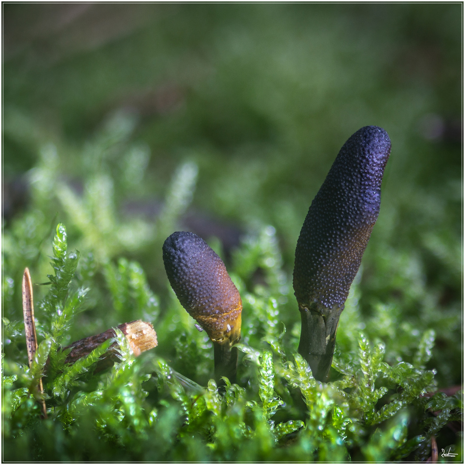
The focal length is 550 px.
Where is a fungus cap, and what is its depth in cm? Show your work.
Location: (340, 222)
Edges: (308, 308), (373, 126)
Size in the image = √((373 − 308)² + (308 − 126)²) = 193 px
Real size ≈ 2.5 cm
Depth = focal length × real size ÷ size in the image = 550 × 2.5 ÷ 193 = 7.1 cm
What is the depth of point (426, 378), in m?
0.08
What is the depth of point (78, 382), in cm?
8.0
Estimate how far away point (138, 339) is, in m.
0.08
